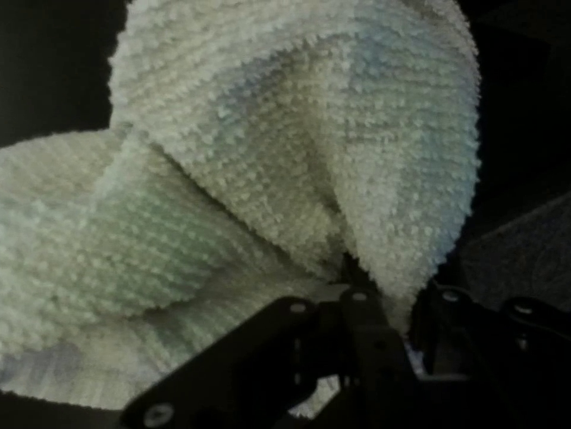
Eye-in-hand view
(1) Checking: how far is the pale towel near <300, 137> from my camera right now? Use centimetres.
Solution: 14.2 cm
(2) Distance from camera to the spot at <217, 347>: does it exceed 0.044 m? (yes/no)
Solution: yes
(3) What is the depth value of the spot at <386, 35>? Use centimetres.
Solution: 12.3 cm
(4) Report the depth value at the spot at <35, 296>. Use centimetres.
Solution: 12.9 cm
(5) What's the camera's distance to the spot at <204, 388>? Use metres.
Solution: 0.090 m
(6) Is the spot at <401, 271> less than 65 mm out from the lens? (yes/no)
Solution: no
